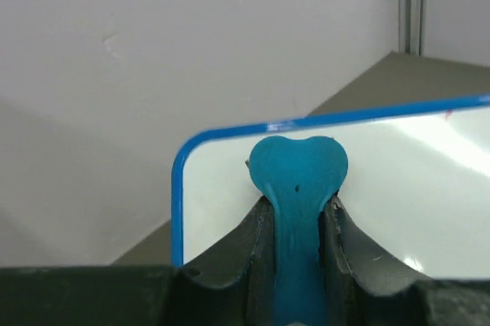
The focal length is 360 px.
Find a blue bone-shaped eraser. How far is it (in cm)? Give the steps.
Pixel: (297, 174)
Edge pixels: (298, 140), (298, 321)
Apparent size = 321 - 140 = 181 px
Actual size ≈ 6.2 cm
Distance from the camera = focal length × actual size / apparent size = 360 × 6.2 / 181 = 12.3 cm
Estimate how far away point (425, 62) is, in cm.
52.0
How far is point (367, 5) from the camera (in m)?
0.487
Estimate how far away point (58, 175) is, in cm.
27.2
